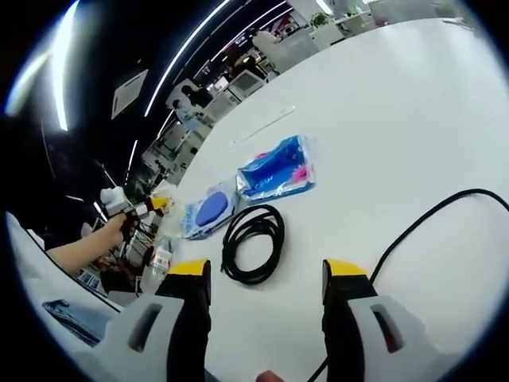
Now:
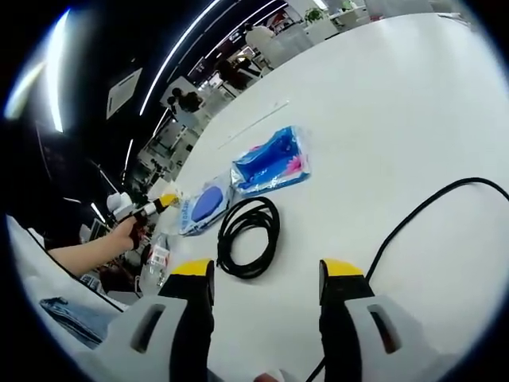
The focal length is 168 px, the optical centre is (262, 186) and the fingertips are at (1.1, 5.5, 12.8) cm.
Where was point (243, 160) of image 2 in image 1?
[249, 167]
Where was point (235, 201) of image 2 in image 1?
[240, 208]
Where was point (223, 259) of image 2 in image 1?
[228, 265]
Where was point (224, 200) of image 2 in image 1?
[229, 207]
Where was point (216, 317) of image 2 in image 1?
[213, 317]
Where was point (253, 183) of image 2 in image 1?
[258, 190]
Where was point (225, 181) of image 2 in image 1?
[230, 187]
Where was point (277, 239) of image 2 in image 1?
[281, 246]
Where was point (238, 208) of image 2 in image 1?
[244, 215]
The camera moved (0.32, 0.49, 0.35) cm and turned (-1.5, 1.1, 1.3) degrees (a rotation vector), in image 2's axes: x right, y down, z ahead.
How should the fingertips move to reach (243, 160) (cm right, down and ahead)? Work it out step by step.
In image 1: (249, 167)
Lens distortion: small
Without the rotation = (249, 167) rotated by (1.5, -1.1, -1.3) degrees = (245, 163)
Parallax in y = 163 - 160 = 3 px, too small to triangulate
Estimated depth ≈ 28.8 cm
Right of the camera = (x - centre x) × depth / focal length = (243 - 262) × 28.8 / 168 = -3.3 cm
Down from the camera = (y - centre y) × depth / focal length = (160 - 186) × 28.8 / 168 = -4.5 cm
From the fingertips = (right, down, depth) - fingertips = (-3.3, -4.5, 28.8) - (1.1, 5.5, 12.8) = (-4.4, -10.0, 16.0) cm
Between the fingers? no
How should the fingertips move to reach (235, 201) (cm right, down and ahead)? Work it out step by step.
In image 1: (240, 208)
Lens distortion: small
Without the rotation = (240, 208) rotated by (1.5, -1.1, -1.3) degrees = (237, 204)
Parallax in y = 204 - 201 = 3 px, too small to triangulate
Estimated depth ≈ 29.9 cm
Right of the camera = (x - centre x) × depth / focal length = (235 - 262) × 29.9 / 168 = -4.8 cm
Down from the camera = (y - centre y) × depth / focal length = (201 - 186) × 29.9 / 168 = 2.7 cm
From the fingertips = (right, down, depth) - fingertips = (-4.8, 2.7, 29.9) - (1.1, 5.5, 12.8) = (-5.9, -2.8, 17.1) cm
Between the fingers? no
